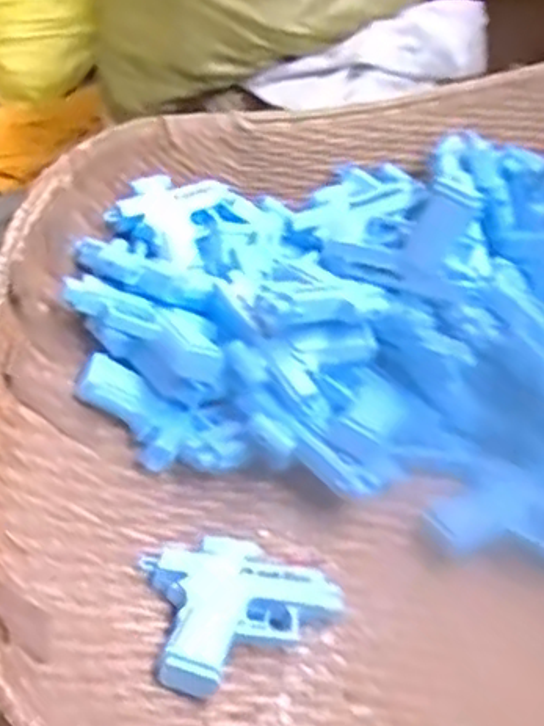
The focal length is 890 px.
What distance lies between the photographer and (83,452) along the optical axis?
0.763m

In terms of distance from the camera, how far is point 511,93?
1030 millimetres

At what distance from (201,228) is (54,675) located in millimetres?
498

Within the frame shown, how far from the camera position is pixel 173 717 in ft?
2.070

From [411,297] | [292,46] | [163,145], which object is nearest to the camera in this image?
[411,297]

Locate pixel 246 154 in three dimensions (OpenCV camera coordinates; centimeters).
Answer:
(-2.9, -23.9, 100.9)

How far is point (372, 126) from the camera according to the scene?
1.025m

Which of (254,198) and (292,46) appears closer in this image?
(254,198)

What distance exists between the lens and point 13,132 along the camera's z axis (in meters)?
2.129

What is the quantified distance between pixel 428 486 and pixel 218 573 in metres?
0.207

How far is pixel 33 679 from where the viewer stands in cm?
57.2

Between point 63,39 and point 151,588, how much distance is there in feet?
6.084

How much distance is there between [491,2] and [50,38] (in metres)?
1.247

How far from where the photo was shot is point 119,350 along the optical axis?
0.799m

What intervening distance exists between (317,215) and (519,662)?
0.461m

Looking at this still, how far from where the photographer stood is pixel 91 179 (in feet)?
2.903

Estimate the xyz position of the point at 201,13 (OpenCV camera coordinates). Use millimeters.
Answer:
(-121, -599, 1488)

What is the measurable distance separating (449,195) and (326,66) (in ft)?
2.018

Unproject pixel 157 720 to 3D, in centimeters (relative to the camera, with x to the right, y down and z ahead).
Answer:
(-7.7, 23.9, 62.3)

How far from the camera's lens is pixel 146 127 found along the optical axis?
940 millimetres

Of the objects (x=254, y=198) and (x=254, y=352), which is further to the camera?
(x=254, y=198)

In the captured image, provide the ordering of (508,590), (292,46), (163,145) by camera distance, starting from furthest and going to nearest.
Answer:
(292,46), (163,145), (508,590)
